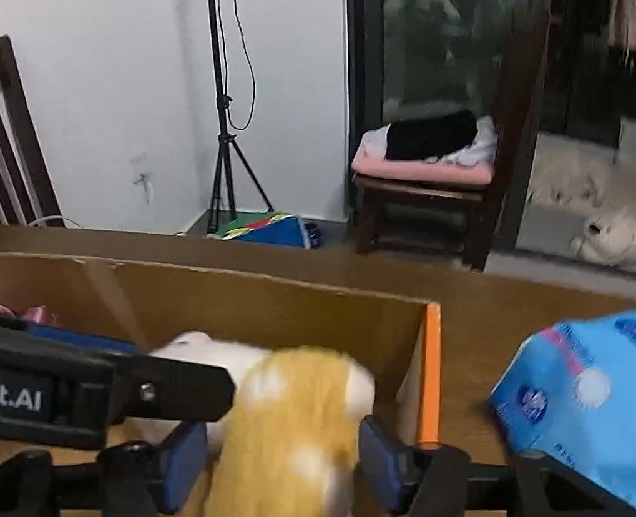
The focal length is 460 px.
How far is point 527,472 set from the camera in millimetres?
80

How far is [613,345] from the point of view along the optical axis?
0.601ft

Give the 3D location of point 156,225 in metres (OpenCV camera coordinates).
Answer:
(-0.554, -0.122, 1.543)

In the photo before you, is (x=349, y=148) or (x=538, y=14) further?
(x=349, y=148)

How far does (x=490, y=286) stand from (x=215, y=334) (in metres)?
0.205

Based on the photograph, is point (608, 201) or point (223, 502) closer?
point (223, 502)

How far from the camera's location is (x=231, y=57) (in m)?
1.489

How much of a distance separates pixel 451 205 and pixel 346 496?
1204 millimetres

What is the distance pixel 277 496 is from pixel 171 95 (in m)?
1.616

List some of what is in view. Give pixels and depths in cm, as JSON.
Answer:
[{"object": "blue packet", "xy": [620, 427], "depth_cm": 15.7}, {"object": "bench", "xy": [533, 302], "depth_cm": 31.5}]

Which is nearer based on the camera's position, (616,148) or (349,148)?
(349,148)

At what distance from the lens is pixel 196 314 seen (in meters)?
0.240

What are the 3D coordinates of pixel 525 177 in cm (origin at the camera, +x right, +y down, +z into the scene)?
(76.2, -31.5, 157.9)

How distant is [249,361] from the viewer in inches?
7.85

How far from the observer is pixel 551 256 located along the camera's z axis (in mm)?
1760

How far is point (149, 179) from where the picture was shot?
4.800 ft

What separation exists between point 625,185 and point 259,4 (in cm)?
230.5

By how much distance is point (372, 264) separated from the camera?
1.160 feet
